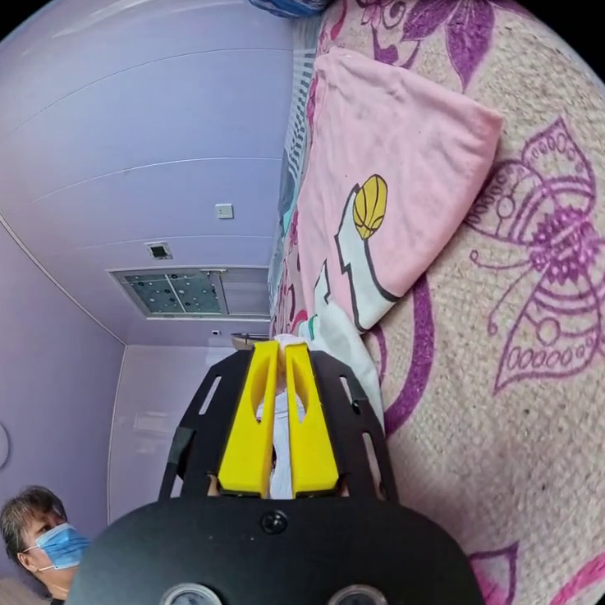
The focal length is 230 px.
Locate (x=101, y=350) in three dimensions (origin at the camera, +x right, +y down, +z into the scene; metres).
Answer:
(-2.548, 0.496, 2.198)

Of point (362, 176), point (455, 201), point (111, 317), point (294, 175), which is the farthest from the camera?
point (111, 317)

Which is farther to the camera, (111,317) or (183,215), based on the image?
(111,317)

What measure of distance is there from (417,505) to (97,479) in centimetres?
365.8

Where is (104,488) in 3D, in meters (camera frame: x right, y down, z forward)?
(-2.639, 2.357, 1.659)

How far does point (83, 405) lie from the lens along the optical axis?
171.0 cm

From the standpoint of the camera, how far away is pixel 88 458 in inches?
61.12

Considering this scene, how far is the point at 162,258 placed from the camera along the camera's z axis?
1582mm

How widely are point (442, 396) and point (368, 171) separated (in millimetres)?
159

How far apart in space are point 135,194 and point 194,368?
2452 mm

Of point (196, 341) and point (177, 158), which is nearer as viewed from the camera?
point (177, 158)

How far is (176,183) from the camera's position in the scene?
3.619ft

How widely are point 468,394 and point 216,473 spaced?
0.105 m

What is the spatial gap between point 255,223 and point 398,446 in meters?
1.471

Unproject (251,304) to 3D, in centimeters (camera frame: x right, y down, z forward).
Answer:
(-50.8, 0.9, 229.1)

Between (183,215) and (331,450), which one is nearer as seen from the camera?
(331,450)

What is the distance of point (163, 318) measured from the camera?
231.9cm

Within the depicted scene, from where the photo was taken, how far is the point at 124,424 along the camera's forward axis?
7.357 ft

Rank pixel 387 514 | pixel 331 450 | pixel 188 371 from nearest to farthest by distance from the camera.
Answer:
pixel 387 514, pixel 331 450, pixel 188 371

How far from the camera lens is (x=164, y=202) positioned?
3.883 feet

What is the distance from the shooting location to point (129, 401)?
242.2 cm

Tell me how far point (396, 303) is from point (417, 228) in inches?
2.23

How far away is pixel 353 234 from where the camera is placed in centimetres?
19.1
